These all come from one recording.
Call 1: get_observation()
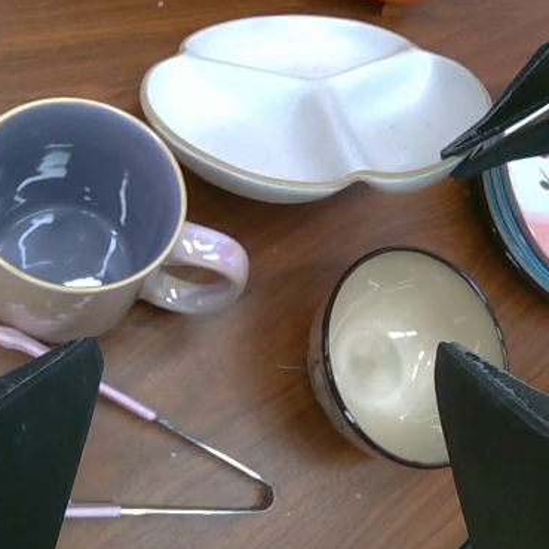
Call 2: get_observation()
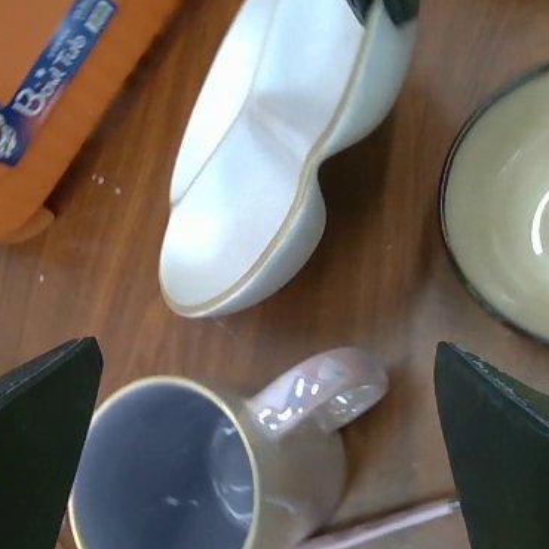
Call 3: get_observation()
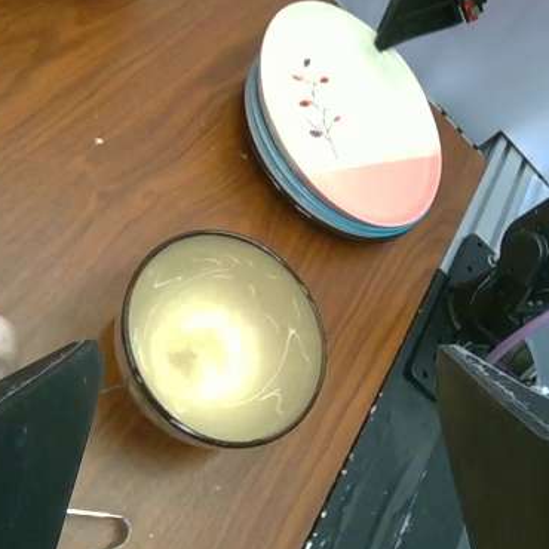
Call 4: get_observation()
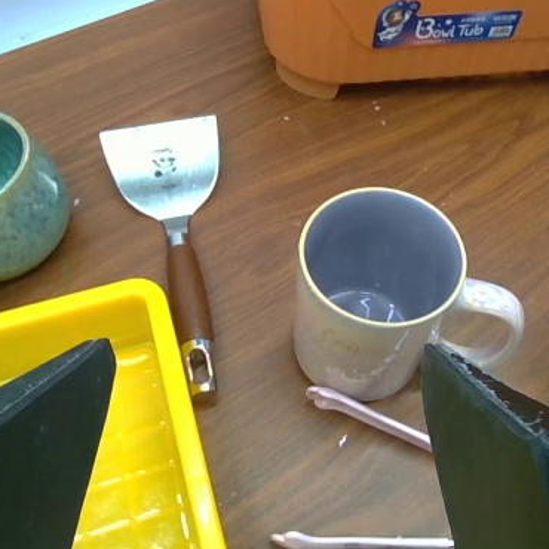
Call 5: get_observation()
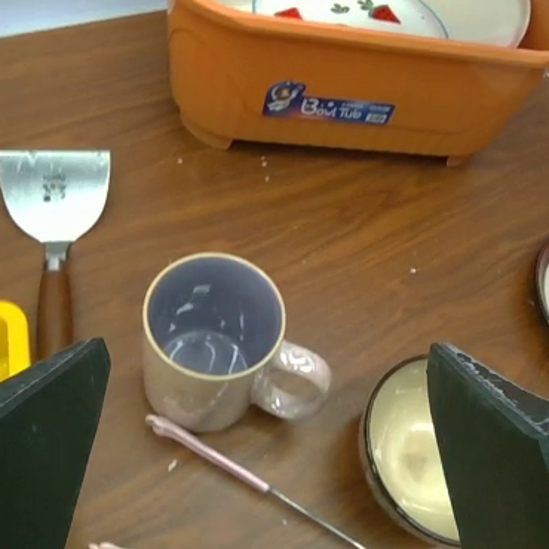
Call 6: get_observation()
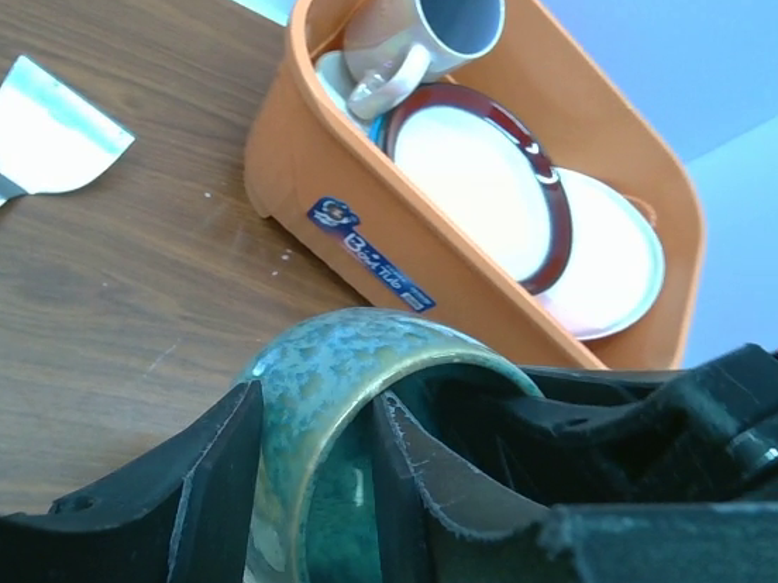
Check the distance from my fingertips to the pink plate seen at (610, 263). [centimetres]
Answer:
44.2 cm
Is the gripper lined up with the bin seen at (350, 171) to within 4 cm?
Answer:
no
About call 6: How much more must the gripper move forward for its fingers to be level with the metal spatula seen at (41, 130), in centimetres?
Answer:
27.8 cm
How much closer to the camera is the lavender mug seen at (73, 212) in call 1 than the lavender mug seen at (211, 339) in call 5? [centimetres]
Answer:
12.7 cm
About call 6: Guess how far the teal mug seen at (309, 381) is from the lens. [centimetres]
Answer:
14.7 cm
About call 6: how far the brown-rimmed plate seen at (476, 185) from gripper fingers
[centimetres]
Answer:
37.8 cm
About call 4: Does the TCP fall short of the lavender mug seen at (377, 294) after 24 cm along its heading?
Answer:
no
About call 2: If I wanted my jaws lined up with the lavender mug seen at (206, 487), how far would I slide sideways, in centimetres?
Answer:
3.9 cm to the left
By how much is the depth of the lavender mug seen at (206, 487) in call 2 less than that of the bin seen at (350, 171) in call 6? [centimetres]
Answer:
5.3 cm
